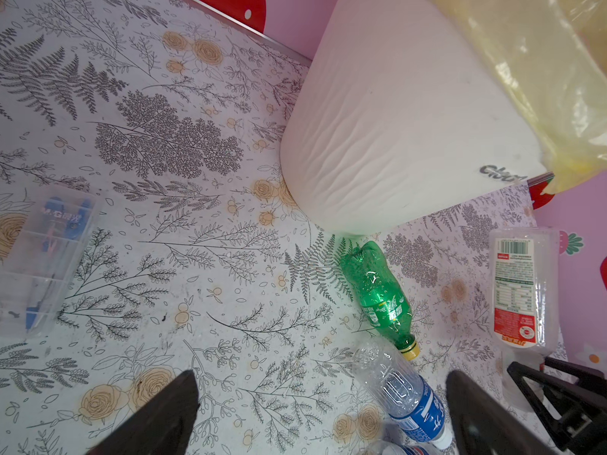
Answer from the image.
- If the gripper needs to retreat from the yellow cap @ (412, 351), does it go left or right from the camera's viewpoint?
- left
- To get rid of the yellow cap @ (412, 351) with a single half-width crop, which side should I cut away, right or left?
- right
